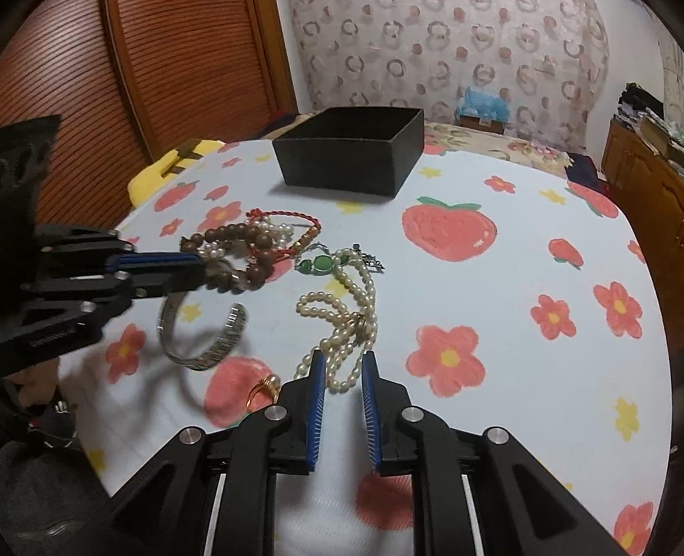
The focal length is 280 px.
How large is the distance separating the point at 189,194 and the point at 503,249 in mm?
393

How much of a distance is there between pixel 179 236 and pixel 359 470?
0.285 m

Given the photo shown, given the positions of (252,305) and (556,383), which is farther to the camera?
(252,305)

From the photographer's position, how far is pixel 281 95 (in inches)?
47.79

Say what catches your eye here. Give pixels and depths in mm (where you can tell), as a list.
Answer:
- pearl necklace (345, 312)
- bangle (200, 329)
- yellow cushion (164, 177): 624 mm
- wooden shutter door (141, 100): 611 mm
- gold ring (266, 386)

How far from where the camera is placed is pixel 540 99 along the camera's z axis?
122.3 centimetres

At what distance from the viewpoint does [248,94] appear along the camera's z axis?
104.5 centimetres

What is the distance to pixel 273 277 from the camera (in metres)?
0.202

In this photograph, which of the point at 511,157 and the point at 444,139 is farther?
the point at 444,139

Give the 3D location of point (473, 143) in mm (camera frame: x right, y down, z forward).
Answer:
(564, -587, 1002)

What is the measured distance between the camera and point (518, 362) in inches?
5.06

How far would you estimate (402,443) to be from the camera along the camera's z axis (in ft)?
0.224

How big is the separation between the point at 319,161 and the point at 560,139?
207.8 centimetres

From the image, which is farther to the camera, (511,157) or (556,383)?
(511,157)

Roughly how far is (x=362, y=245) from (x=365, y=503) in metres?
0.171

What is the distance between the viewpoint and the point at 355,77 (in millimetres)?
1754

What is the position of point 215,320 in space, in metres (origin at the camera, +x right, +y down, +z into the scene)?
(-0.091, 0.029, 0.183)

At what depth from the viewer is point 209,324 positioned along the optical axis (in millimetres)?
180
